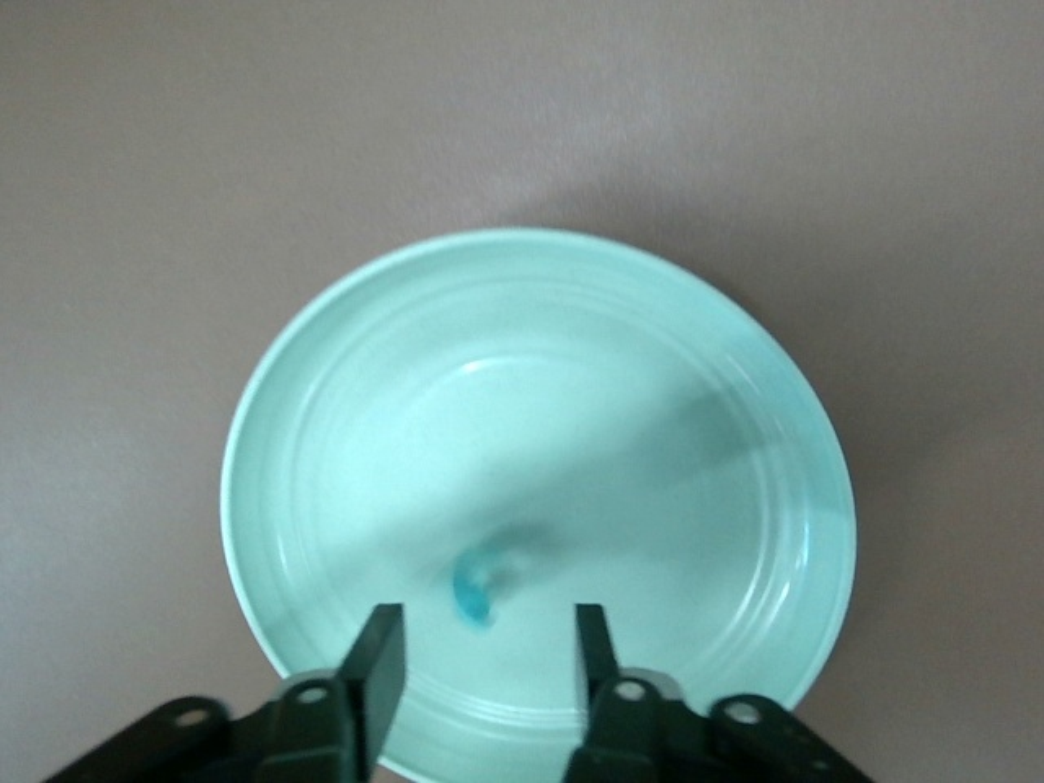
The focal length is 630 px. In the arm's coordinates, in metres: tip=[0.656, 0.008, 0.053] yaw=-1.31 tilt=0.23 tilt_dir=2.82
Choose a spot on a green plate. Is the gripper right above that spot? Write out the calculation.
Green plate: at (327, 423)
Where the gripper would land: (516, 538)
Offset right in the picture ≈ -0.063 m
Offset up in the picture ≈ 0.041 m
Picture right, in the arm's axes = (cos(yaw), sin(yaw)) = (cos(-1.31), sin(-1.31)) = (0.258, -0.966)
Picture up, in the arm's axes = (-sin(yaw), cos(yaw)) = (0.966, 0.258)
Move = offset right × picture right + offset up × picture up = -0.063 × (0.258, -0.966) + 0.041 × (0.966, 0.258) = (0.023, 0.071) m
Target = tip + move = (0.656, 0.008) + (0.023, 0.071) = (0.679, 0.079) m
Distance to move = √(0.023² + 0.071²) = 0.075 m
Lined up (within 0.02 m)? 0.075 ≥ 0.02, so no
